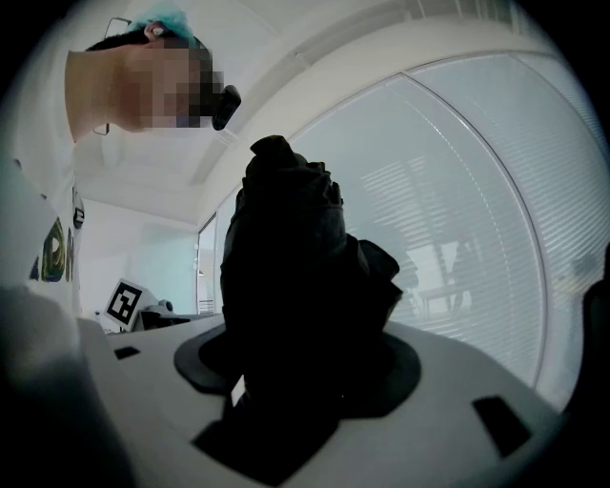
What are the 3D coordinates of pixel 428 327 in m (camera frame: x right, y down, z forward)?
(0.426, 0.294, 0.363)

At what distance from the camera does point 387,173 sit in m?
0.529

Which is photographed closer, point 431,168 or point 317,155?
point 431,168

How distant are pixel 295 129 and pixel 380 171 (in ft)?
2.605

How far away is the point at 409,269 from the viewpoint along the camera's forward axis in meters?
0.442

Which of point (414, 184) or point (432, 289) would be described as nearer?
point (432, 289)

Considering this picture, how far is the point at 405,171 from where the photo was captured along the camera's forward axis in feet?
1.584

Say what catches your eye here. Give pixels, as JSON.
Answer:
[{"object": "umbrella", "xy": [291, 277]}]

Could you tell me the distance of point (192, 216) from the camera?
6.619ft

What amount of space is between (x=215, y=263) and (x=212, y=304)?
0.410 m

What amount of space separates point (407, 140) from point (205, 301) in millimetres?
2469

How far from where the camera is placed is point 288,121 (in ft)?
3.365

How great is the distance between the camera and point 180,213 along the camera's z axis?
1.920 m

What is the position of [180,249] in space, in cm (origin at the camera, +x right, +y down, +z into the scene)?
(-184.7, 10.2, 175.0)

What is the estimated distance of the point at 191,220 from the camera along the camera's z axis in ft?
6.533

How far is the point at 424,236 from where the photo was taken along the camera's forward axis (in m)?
0.423

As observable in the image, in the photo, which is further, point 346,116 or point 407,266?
point 346,116

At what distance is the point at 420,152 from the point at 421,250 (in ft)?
1.330
